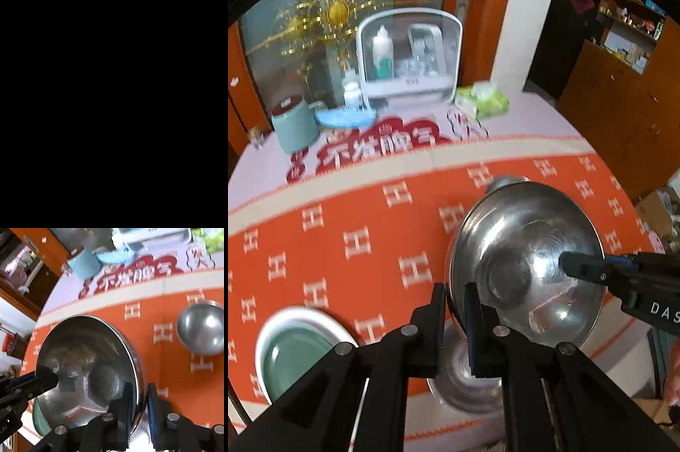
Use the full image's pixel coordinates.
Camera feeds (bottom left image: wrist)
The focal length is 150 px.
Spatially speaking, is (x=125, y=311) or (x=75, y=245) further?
(x=75, y=245)

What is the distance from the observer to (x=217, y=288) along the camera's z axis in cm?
30.1

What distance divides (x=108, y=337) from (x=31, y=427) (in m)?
0.519

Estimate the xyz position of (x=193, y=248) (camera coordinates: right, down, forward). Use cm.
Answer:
(26.2, -32.5, 40.9)

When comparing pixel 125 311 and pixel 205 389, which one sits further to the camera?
pixel 125 311

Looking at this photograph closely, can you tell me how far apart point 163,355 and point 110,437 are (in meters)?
0.266

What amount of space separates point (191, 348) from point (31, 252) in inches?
78.25

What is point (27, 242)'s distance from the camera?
2.233ft

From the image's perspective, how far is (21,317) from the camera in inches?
55.29

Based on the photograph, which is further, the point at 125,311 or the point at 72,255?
the point at 72,255

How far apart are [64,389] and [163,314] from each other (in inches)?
11.15

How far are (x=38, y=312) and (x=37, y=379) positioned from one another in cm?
143.7

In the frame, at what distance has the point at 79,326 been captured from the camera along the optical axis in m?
0.149

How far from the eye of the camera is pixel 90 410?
15.6 cm

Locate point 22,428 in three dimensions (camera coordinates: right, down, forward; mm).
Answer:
(-378, 336, 464)

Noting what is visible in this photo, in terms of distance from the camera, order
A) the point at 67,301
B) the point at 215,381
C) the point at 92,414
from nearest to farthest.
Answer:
the point at 92,414, the point at 215,381, the point at 67,301

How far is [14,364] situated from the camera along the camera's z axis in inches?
61.80

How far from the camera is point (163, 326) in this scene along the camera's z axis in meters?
0.337

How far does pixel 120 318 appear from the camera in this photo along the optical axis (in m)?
0.419

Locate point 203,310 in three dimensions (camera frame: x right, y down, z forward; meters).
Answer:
(0.169, -0.059, 0.249)

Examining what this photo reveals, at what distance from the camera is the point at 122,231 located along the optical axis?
1.489 ft

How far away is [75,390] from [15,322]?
1736 mm

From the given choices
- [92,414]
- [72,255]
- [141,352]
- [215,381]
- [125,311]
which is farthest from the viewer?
[72,255]
